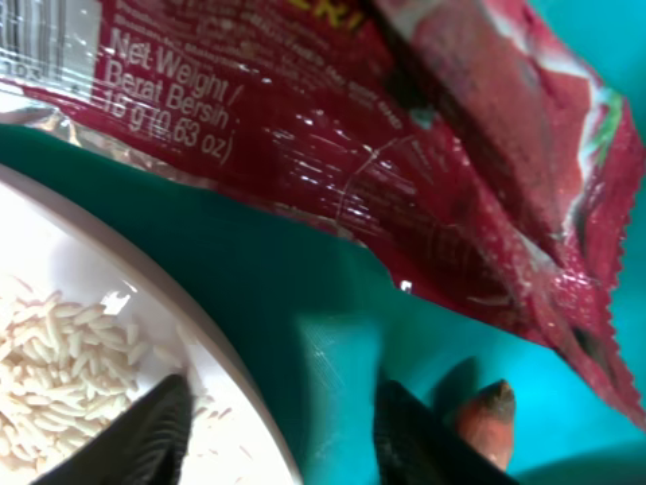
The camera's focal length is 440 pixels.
Could you estimate how far the surface at 34,171 is from the camera?
[A] 5 cm
[B] 7 cm
Answer: [B]
Camera-to-surface at 369,299 range?
[A] 9 cm
[B] 19 cm
Answer: [A]
Depth of the surface at 300,194 from the viewer?
[A] 5 cm
[B] 7 cm
Answer: [B]
Depth estimate for the surface at 90,367, please.
[A] 4 cm
[B] 8 cm
Answer: [B]
depth of the surface at 482,369
[A] 10 cm
[B] 2 cm
[C] 20 cm
[D] 5 cm
Answer: [A]
what is distance of the surface at 630,341 to the camera
[A] 3 cm
[B] 19 cm
[C] 10 cm
[D] 5 cm
Answer: [C]
